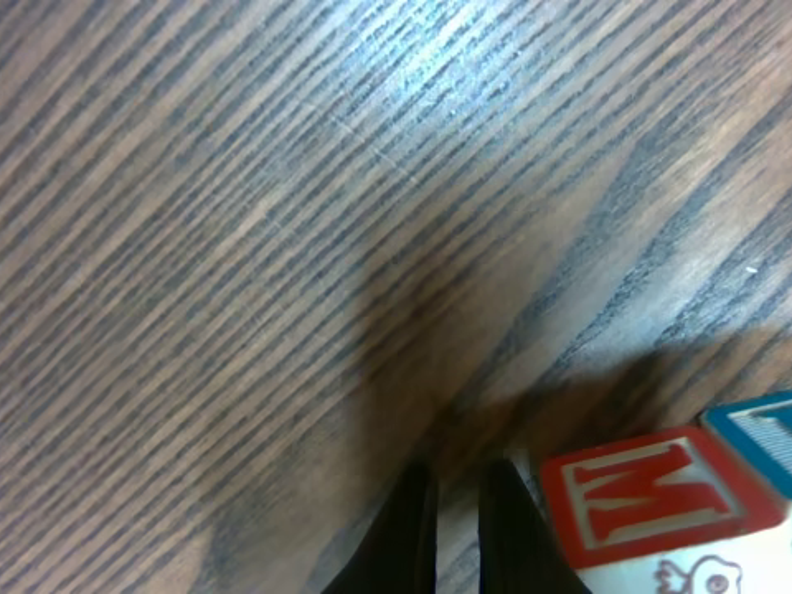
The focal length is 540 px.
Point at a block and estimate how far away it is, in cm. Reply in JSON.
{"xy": [672, 527], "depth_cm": 7.5}
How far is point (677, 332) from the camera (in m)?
0.09
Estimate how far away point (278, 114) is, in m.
0.09
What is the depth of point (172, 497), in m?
0.10
